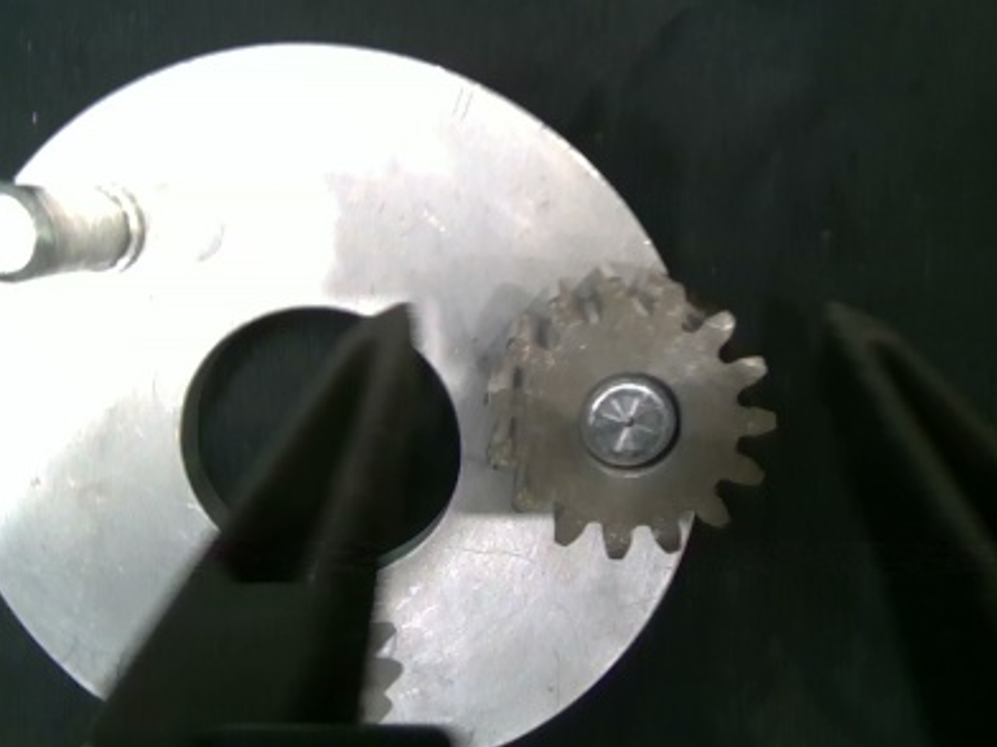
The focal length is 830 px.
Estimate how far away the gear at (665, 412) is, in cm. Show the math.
Real size ≈ 3.7 cm
Edges: (498, 419), (767, 409)
Apparent size = √((767 − 498)² + (419 − 409)²) = 269 px
Depth = focal length × real size ÷ apparent size = 830 × 3.7 ÷ 269 = 11.4 cm
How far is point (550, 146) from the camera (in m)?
0.14
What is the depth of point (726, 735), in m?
0.17
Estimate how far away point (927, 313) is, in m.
0.15
